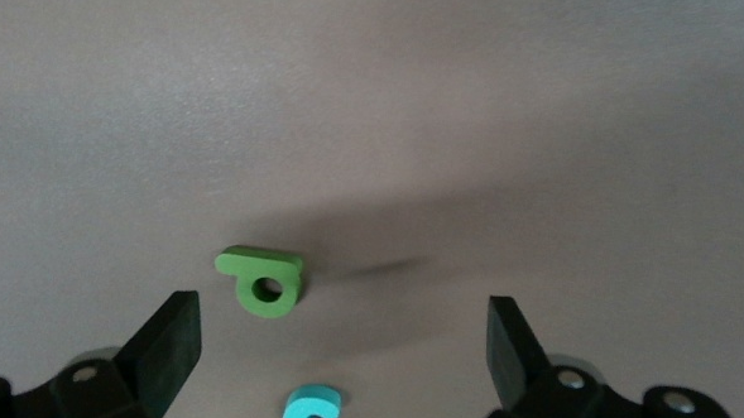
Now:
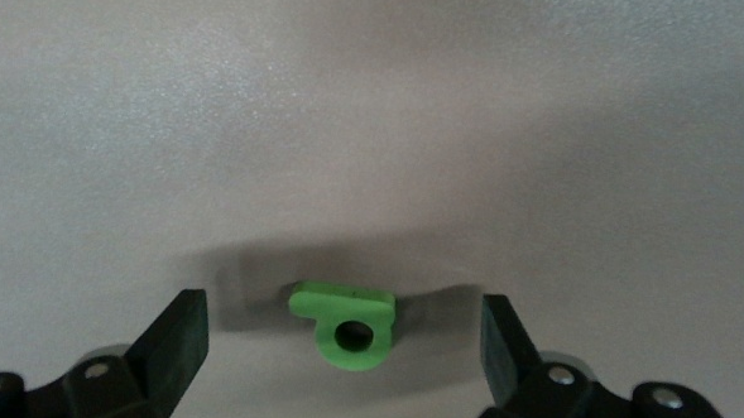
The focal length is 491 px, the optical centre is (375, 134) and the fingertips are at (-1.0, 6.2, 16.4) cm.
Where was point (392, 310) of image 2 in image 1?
[296, 268]
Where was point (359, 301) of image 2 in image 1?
[270, 261]
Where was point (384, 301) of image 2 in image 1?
[290, 261]
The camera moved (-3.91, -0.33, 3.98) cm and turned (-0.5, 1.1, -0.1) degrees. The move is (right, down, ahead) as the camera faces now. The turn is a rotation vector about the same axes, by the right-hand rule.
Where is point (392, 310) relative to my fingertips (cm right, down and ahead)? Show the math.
Match in image 1: (296, 268)
Lens distortion: small
With the camera's turn undone = (296, 268) rotated by (0.5, -1.1, 0.1) degrees = (286, 264)
Parallax in x = 286 - 392 = -106 px
Pixels from centre = 286 - 375 = -89 px
Depth = (focal length · move right - pixels from centre · move ahead) / parallax = (491 · (-3.91) - (-89) · 3.98) / (-106) = (-1919.81 - (-354.22)) / (-106) = -1565.59 / (-106) = 14.8 cm
Right of the camera = (x - centre x) · depth / focal length = (392 - 375) · 14.8 / 491 = 0.5 cm
Down from the camera = (y - centre y) · depth / focal length = (310 - 134) · 14.8 / 491 = 5.3 cm
Offset = (right, down, depth) - fingertips = (0.5, 5.3, 14.8) - (-1.0, 6.2, 16.4) = (1.5, -0.9, -1.6) cm
Between the fingers? maybe
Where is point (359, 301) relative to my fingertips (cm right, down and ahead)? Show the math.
Match in image 1: (270, 261)
Lens distortion: small
With the camera's turn undone = (270, 261) rotated by (0.5, -1.1, 0.1) degrees = (260, 257)
Parallax in x = 260 - 359 = -99 px
Pixels from centre = 260 - 375 = -115 px
Depth = (focal length · move right - pixels from centre · move ahead) / parallax = (491 · (-3.91) - (-115) · 3.98) / (-99) = (-1919.81 - (-457.7)) / (-99) = -1462.11 / (-99) = 14.8 cm
Right of the camera = (x - centre x) · depth / focal length = (359 - 375) · 14.8 / 491 = -0.5 cm
Down from the camera = (y - centre y) · depth / focal length = (301 - 134) · 14.8 / 491 = 5.0 cm
Offset = (right, down, depth) - fingertips = (-0.5, 5.0, 14.8) - (-1.0, 6.2, 16.4) = (0.5, -1.2, -1.6) cm
Between the fingers? maybe
